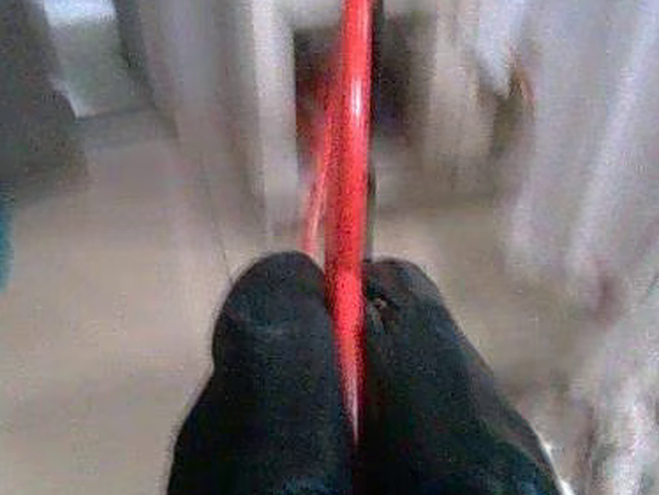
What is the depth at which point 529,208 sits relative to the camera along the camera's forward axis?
2.782 ft

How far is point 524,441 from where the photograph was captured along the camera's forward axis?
0.066 m

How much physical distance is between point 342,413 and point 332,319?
1.4cm

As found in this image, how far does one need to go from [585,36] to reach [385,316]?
71.1 centimetres

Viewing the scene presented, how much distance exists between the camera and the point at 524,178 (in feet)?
2.735

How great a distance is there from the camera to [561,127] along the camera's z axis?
2.537 ft

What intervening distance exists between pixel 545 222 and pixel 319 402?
81.7cm

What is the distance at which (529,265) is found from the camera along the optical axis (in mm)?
885

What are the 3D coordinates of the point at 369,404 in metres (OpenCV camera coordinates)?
(0.004, 0.015, 0.071)

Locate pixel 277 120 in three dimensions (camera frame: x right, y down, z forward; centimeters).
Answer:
(-8.6, -20.5, 116.7)

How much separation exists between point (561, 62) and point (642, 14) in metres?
0.089

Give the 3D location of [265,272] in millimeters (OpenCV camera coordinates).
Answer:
(-8, 3, 84)

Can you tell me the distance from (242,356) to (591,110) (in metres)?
0.739

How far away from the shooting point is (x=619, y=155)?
761 mm

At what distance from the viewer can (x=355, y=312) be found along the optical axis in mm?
78

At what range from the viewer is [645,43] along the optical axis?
0.684 meters

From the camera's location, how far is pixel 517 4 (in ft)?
2.350
